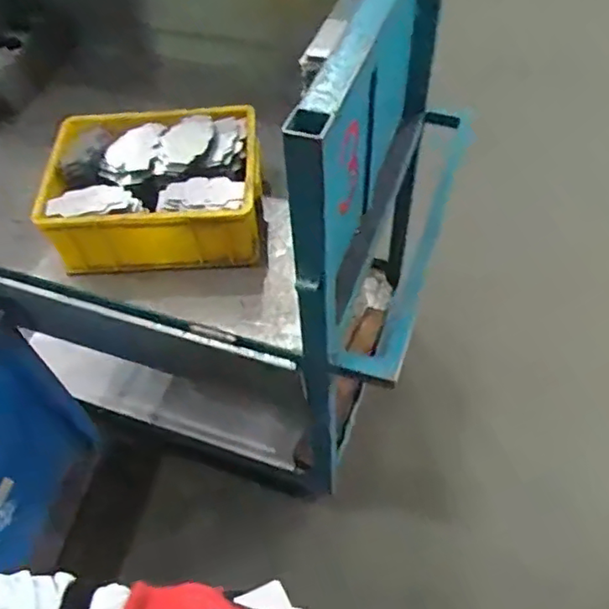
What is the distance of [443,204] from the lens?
1.443m

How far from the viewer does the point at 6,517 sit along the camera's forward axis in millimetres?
1253

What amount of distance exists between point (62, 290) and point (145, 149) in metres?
0.274

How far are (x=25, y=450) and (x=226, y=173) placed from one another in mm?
780

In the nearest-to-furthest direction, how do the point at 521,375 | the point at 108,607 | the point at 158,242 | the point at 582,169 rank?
1. the point at 108,607
2. the point at 158,242
3. the point at 582,169
4. the point at 521,375

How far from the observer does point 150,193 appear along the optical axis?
3.190ft

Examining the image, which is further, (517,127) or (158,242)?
(517,127)

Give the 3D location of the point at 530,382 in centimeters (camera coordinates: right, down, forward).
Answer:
(65.6, 22.5, 169.4)

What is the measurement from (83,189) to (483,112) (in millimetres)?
834

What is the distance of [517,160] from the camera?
4.391 ft

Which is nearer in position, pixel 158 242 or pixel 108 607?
pixel 108 607

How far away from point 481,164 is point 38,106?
0.984 meters

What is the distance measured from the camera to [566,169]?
136.0cm

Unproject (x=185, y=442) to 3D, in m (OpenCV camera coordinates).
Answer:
(-0.299, 0.347, 1.468)

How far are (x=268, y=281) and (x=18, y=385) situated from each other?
0.619 metres

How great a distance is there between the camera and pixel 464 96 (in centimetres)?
121.5

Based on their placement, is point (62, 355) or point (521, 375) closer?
point (62, 355)

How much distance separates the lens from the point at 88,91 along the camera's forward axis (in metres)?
1.237

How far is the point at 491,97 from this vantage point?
48.26 inches

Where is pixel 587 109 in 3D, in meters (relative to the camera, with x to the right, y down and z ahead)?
(0.618, -0.425, 1.273)

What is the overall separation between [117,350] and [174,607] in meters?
0.744

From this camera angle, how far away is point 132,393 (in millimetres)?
1486

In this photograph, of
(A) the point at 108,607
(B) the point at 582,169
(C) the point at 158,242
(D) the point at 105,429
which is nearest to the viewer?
(A) the point at 108,607
